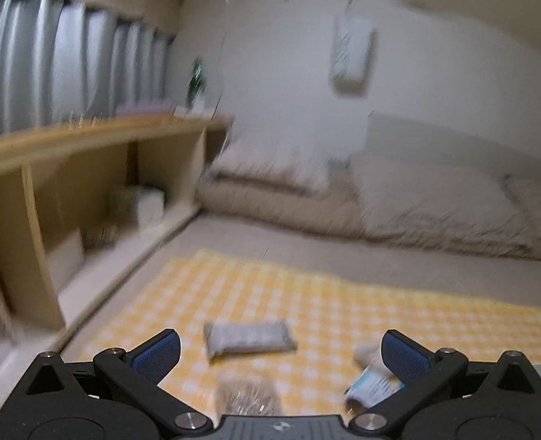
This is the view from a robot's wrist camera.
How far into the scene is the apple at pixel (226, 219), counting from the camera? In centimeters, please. no apple in this image
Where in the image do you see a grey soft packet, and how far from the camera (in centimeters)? (249, 337), 43.6 centimetres
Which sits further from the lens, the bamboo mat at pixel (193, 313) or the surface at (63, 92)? no bamboo mat visible
